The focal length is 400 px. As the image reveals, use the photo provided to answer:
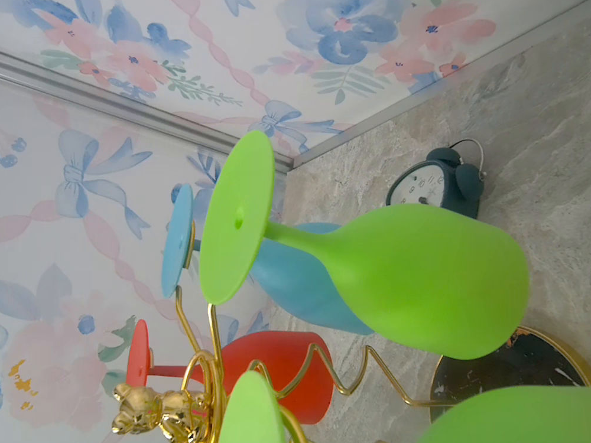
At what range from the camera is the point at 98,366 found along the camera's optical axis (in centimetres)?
65.4

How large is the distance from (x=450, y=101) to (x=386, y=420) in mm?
371

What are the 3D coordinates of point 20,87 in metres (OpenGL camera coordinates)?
(-0.454, 0.204, -0.668)

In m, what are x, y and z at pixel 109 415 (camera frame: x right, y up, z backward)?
(-0.324, -0.316, -0.650)

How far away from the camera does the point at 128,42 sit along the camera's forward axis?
58.2 centimetres

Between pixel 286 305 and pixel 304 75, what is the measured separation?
1.309 ft

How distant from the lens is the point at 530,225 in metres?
0.378

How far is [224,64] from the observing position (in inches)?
23.54

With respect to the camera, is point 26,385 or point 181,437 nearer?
point 181,437

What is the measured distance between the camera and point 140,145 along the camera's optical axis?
0.756 metres

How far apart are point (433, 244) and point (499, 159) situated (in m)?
0.264

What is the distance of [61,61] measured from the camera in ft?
2.109

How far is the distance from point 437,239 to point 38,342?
65.7cm

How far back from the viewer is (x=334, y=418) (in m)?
0.549

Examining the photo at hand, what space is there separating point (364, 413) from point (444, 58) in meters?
0.429

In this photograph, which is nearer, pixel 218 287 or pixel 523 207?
pixel 218 287

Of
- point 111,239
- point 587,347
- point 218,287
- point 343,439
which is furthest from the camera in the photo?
point 111,239

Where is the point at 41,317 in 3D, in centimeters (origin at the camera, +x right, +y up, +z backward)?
(-41.4, -14.7, -62.2)

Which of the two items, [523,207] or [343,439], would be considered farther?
[343,439]

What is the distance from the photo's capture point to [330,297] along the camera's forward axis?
26.3cm

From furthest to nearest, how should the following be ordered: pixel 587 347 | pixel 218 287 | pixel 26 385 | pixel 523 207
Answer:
pixel 26 385 → pixel 523 207 → pixel 587 347 → pixel 218 287

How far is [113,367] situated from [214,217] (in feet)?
1.938

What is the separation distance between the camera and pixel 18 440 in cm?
57.7
